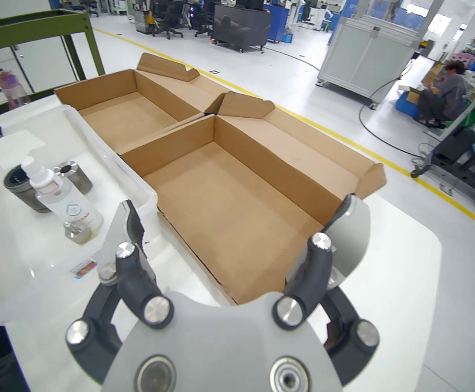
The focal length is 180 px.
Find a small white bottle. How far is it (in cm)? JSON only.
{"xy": [56, 192], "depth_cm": 20.3}
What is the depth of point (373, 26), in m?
1.861
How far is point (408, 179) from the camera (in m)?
1.382
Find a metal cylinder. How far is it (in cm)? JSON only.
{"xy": [68, 169], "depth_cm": 29.1}
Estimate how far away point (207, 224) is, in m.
0.302
